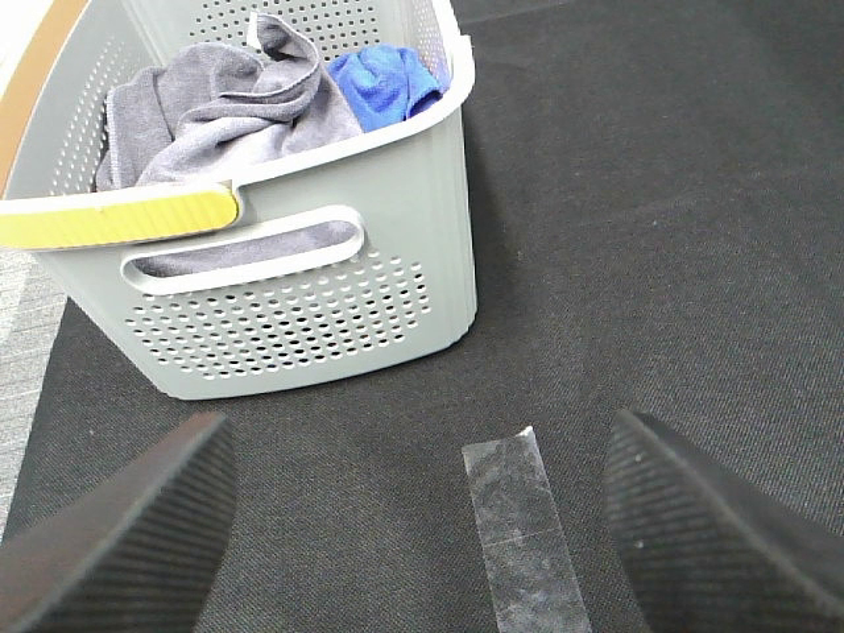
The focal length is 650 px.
Compared with the bright blue cloth at (388, 86), is the slate-grey terry towel at (212, 112) further right or left in the photo? Answer: left
The grey perforated plastic basket at (218, 335) is fixed in place; which horizontal direction should the bright blue cloth at (388, 86) be shifted to reach it? Answer: left
In this image, which way should the gripper move vertically to get closer to the slate-grey terry towel at (212, 112)? Answer up or down. Answer: up
